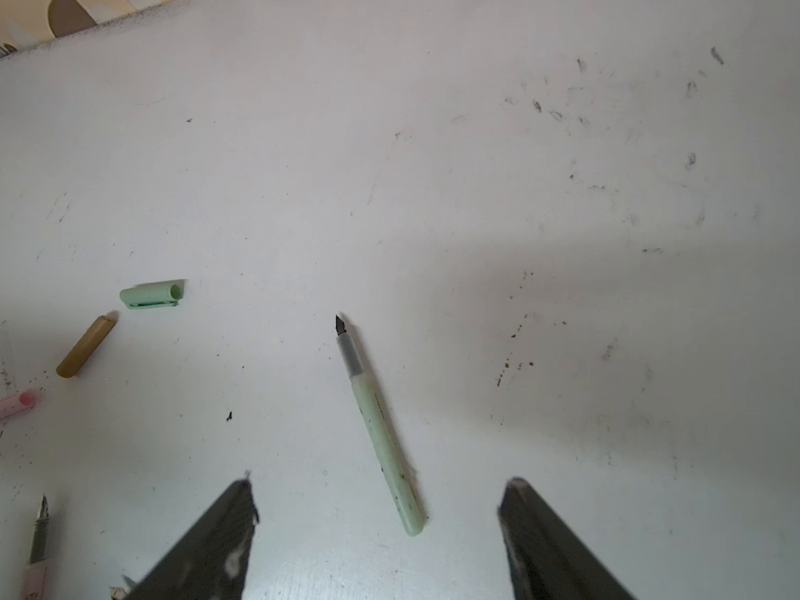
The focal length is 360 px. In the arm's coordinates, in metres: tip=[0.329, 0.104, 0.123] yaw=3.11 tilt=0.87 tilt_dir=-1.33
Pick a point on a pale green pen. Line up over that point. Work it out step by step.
Pale green pen: pixel (379, 429)
Going straight down, the gripper lands at: (437, 468)
Error right in the picture ≈ -0.031 m
Error up in the picture ≈ 0.019 m
Picture right, in the arm's axes = (cos(yaw), sin(yaw)) = (cos(3.11), sin(3.11)) = (-1.000, 0.032)
Picture up, in the arm's axes = (-sin(yaw), cos(yaw)) = (-0.032, -1.000)
Move = error right × picture right + error up × picture up = -0.031 × (-1.000, 0.032) + 0.019 × (-0.032, -1.000) = (0.030, -0.020) m
Goal = tip + move = (0.329, 0.104) + (0.030, -0.020) = (0.359, 0.084) m
Length of the move = √(0.030² + (-0.020)²) = 0.036 m
Already lined up (within 0.02 m)? 0.036 ≥ 0.02, so no
